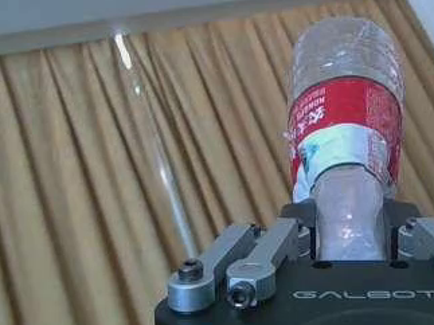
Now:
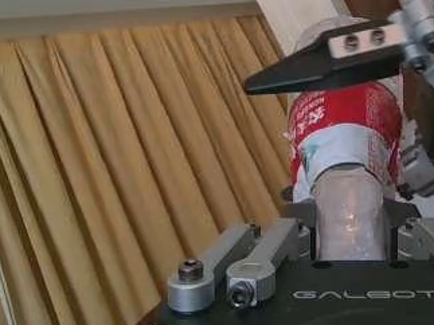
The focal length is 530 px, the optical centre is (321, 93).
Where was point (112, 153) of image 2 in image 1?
[269, 128]
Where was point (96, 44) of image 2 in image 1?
[249, 29]
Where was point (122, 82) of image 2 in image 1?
[274, 63]
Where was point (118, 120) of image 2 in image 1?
[273, 97]
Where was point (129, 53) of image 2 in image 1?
[278, 35]
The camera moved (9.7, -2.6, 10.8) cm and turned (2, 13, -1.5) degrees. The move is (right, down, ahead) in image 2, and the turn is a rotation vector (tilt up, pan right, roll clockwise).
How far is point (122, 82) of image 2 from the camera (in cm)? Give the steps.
Same point in image 1: (274, 63)
Lens distortion: small
With the camera's turn undone = (274, 63) rotated by (-2, -13, 1.5) degrees = (149, 78)
Disparity in x = 149 - 122 = 27 px
Pixels from centre = 149 - 321 = -172 px
Depth = (focal length * move right - pixels from centre * move ahead) / disparity = (530 * 9.7 - (-172) * 10.8) / 27 = (5141 - (-1857.6)) / 27 = 6998.6 / 27 = 259.2 cm
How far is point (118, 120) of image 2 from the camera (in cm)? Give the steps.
Same point in image 1: (273, 97)
Lens distortion: small
With the camera's turn undone = (273, 97) rotated by (-2, -13, 1.5) degrees = (147, 113)
Disparity in x = 147 - 118 = 29 px
Pixels from centre = 147 - 321 = -174 px
Depth = (focal length * move right - pixels from centre * move ahead) / disparity = (530 * 9.7 - (-174) * 10.8) / 29 = (5141 - (-1879.2)) / 29 = 7020.2 / 29 = 242.1 cm
